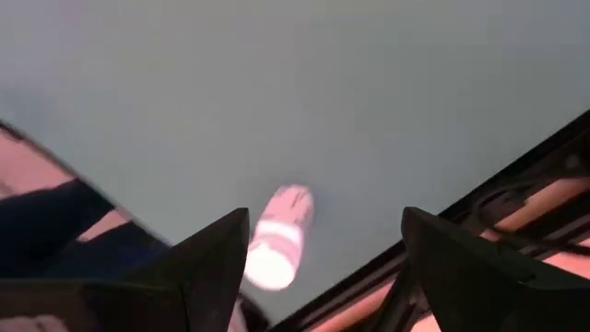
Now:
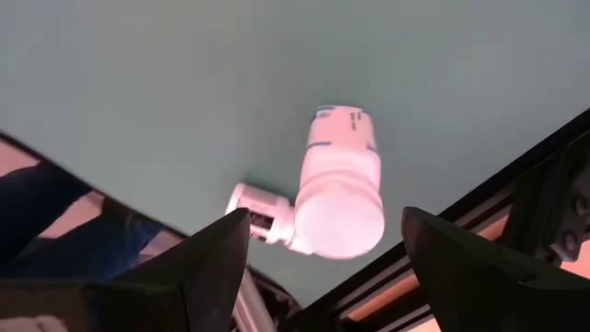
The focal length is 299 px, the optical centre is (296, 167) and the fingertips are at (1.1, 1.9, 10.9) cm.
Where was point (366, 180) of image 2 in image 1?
[291, 245]
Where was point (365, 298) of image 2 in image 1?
[321, 319]
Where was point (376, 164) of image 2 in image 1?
[300, 235]
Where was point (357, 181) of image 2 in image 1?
[283, 243]
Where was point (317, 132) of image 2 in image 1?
[270, 207]
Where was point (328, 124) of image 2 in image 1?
[278, 202]
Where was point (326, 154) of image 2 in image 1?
[268, 224]
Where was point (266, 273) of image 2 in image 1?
[250, 296]
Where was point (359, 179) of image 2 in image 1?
[285, 242]
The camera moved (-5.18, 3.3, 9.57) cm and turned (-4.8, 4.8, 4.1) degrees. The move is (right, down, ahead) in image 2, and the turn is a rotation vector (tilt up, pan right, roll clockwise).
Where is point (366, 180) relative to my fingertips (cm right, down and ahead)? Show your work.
Same point in image 1: (291, 245)
Lens distortion: small
With the camera's turn undone = (291, 245) rotated by (4.8, -4.8, -4.1) degrees = (271, 220)
Shift in x = 271 - 366 = -95 px
Pixels from centre = 271 - 296 = -25 px
Depth = (focal length × move right - pixels from centre × move ahead) / shift = (299 × (-5.18) - (-25) × 9.57) / (-95) = (-1548.82 - (-239.25)) / (-95) = -1309.57 / (-95) = 13.8 cm
Right of the camera = (x - centre x) × depth / focal length = (366 - 296) × 13.8 / 299 = 3.2 cm
Down from the camera = (y - centre y) × depth / focal length = (180 - 167) × 13.8 / 299 = 0.6 cm
Offset = (right, down, depth) - fingertips = (3.2, 0.6, 13.8) - (1.1, 1.9, 10.9) = (2.1, -1.3, 2.9) cm
Would closing now pinch that exact spot? no
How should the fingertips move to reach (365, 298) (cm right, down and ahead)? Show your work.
Same point in image 1: (321, 319)
Lens distortion: small
With the camera's turn undone = (321, 319) rotated by (4.8, -4.8, -4.1) degrees = (305, 287)
Shift in x = 305 - 365 = -60 px
Pixels from centre = 305 - 296 = 9 px
Depth = (focal length × move right - pixels from centre × move ahead) / shift = (299 × (-5.18) - 9 × 9.57) / (-60) = (-1548.82 - 86.13) / (-60) = -1634.95 / (-60) = 27.2 cm
Right of the camera = (x - centre x) × depth / focal length = (365 - 296) × 27.2 / 299 = 6.3 cm
Down from the camera = (y - centre y) × depth / focal length = (298 - 167) × 27.2 / 299 = 11.9 cm
Offset = (right, down, depth) - fingertips = (6.3, 11.9, 27.2) - (1.1, 1.9, 10.9) = (5.2, 10.0, 16.3) cm
Would closing now pinch that exact spot? no
